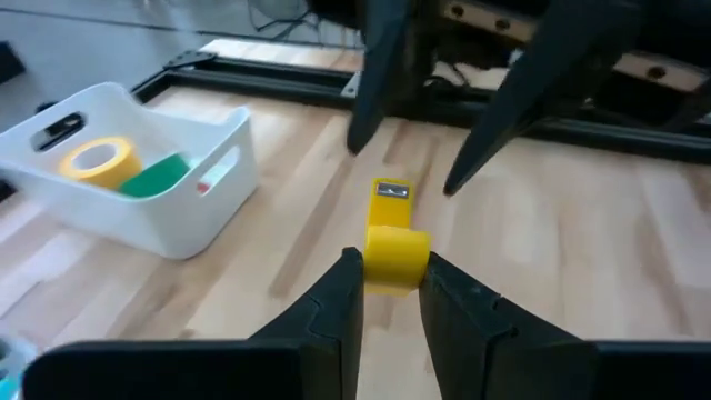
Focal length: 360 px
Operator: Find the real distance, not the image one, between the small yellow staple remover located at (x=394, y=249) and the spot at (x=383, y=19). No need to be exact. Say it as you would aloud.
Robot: ninety-eight millimetres
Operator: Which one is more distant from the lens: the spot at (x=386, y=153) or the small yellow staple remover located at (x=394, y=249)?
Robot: the spot at (x=386, y=153)
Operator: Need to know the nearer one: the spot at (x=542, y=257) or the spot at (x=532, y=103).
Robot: the spot at (x=532, y=103)
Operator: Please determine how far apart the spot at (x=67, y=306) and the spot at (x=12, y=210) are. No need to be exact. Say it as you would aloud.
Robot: one hundred fifty-three millimetres
